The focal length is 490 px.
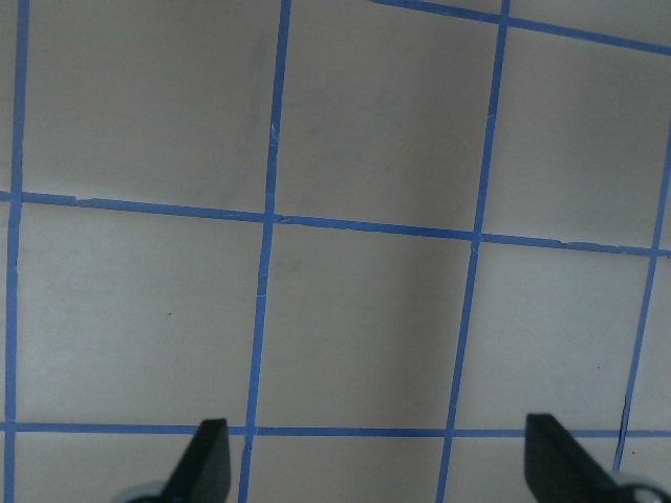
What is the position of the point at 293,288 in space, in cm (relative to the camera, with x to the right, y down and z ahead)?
(-4.8, 4.0, 52.8)

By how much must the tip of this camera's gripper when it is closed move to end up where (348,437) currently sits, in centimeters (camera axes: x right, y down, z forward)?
(0.1, 15.7, 40.1)

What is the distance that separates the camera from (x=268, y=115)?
1.644 ft

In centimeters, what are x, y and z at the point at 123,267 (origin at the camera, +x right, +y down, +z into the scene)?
(-21.9, 1.7, 49.7)

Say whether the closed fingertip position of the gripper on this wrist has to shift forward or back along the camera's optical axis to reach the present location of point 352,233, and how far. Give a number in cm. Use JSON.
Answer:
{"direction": "forward", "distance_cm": 37.1}

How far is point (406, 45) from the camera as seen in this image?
0.514 metres

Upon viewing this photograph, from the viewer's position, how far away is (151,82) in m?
0.479

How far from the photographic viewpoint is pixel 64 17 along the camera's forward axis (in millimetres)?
459

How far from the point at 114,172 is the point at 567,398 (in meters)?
0.580

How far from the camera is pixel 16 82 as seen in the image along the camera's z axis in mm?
460

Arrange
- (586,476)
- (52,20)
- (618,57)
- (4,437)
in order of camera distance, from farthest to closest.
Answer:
(618,57) → (4,437) → (52,20) → (586,476)

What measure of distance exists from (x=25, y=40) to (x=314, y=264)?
1.151ft

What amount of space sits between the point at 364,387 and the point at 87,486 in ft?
1.038

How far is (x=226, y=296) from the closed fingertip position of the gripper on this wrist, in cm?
38.1

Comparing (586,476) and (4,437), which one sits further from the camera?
(4,437)

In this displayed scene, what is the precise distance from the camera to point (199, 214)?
0.503m

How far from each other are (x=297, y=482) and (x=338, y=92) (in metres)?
0.436

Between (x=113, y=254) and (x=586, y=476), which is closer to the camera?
(x=586, y=476)

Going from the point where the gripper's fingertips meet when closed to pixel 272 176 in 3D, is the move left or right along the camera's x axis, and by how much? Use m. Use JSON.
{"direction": "left", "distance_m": 0.080}

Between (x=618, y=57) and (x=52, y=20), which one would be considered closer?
(x=52, y=20)

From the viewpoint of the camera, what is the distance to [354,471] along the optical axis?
0.568 m

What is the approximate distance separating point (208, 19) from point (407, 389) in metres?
0.449

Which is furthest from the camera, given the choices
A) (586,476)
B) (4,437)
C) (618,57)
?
(618,57)

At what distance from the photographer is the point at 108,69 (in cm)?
47.1

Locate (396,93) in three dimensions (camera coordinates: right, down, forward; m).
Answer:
(0.063, -0.168, 0.519)

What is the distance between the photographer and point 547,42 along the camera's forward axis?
539mm

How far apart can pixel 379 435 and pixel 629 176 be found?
1.393ft
